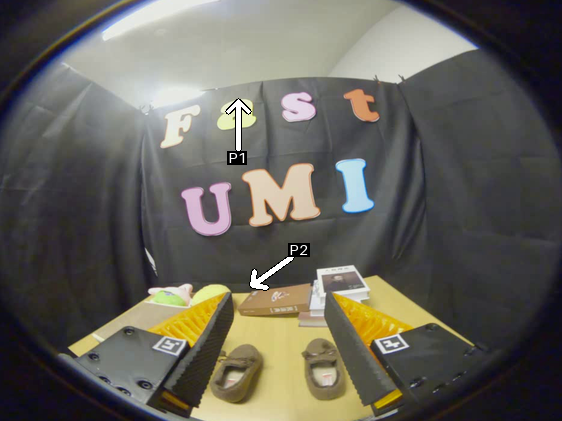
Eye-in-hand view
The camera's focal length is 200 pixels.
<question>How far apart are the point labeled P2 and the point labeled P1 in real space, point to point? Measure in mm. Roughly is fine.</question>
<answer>Roughly 1341 mm.</answer>
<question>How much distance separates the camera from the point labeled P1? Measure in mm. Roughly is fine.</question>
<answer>The point labeled P1 sits about 1107 mm away.</answer>
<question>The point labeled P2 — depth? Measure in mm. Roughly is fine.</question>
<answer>1068 mm, roughly.</answer>
